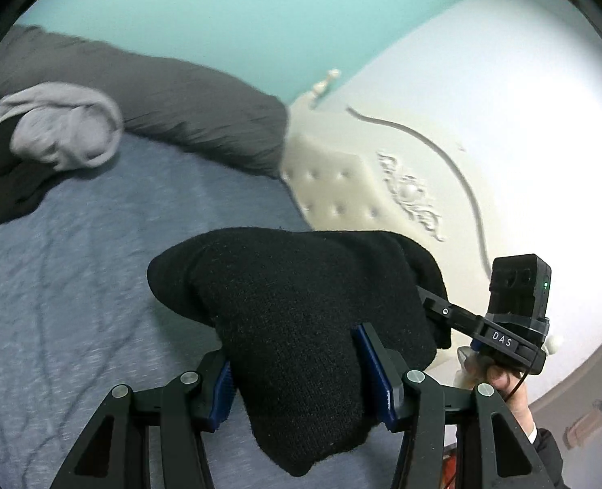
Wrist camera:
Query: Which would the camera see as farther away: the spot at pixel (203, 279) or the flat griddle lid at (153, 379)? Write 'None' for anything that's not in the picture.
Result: None
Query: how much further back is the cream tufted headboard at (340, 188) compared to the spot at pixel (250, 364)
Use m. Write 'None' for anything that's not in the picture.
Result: 0.821 meters
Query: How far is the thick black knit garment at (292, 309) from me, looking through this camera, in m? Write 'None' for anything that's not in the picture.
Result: 0.090 meters
